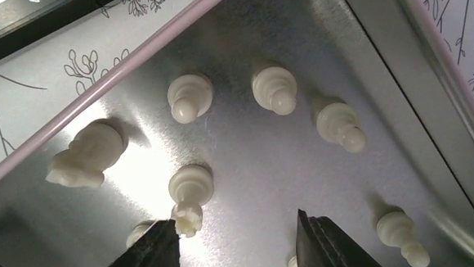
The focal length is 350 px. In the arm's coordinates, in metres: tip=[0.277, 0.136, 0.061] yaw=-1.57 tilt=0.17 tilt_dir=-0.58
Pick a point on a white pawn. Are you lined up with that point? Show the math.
White pawn: at (394, 225)
Where the gripper would land: (235, 163)
Gap right in the image ~ 0.066 m
Gap up in the image ~ -0.029 m
Image right, in the arm's axes = (cos(yaw), sin(yaw)) = (cos(-1.57), sin(-1.57)) = (0.001, -1.000)
Image up, in the arm's axes = (-sin(yaw), cos(yaw)) = (1.000, 0.001)
Move = gap right * image right + gap up * image up = 0.066 * (0.001, -1.000) + (-0.029) * (1.000, 0.001) = (-0.029, -0.066) m
Target = tip + move = (0.277, 0.136) + (-0.029, -0.066) = (0.248, 0.070) m
Distance to move = sqrt((-0.029)**2 + (-0.066)**2) = 0.072 m
Lined up (within 0.02 m)? 0.072 >= 0.02, so no
